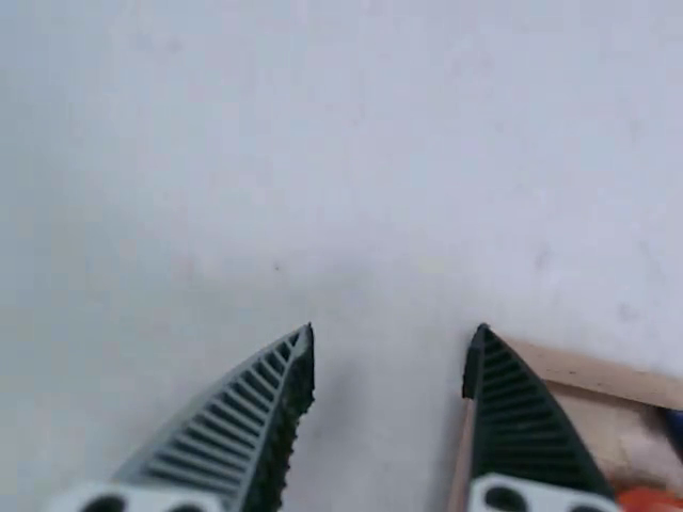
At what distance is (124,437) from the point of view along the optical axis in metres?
0.149

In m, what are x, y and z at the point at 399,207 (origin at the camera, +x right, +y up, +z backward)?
(0.020, 0.017, -0.166)

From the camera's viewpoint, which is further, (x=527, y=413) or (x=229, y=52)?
(x=229, y=52)

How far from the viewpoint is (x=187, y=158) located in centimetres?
16.3

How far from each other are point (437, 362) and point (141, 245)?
0.104 metres

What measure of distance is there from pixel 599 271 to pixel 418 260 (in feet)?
0.207

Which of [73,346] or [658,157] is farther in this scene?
[658,157]

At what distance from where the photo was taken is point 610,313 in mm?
166

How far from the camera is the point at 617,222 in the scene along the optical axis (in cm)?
17.1

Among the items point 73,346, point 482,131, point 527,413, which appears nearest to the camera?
point 527,413

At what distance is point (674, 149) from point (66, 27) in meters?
0.221

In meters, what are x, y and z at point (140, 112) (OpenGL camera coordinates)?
(-0.068, 0.049, -0.164)

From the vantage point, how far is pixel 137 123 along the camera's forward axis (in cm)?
16.3

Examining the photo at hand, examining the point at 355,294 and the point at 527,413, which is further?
the point at 355,294

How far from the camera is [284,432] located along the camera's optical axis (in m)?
0.099

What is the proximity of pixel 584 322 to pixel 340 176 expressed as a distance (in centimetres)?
9.7

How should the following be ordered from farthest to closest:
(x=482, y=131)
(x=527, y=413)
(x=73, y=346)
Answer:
(x=482, y=131), (x=73, y=346), (x=527, y=413)

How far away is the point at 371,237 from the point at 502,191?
0.049 metres

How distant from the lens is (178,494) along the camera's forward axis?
7.6cm

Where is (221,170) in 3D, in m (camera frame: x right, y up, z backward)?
(-0.041, 0.029, -0.163)

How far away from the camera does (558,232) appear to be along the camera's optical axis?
0.554 feet

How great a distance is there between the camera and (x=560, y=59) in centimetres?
17.8

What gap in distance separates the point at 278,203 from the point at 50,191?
0.241ft
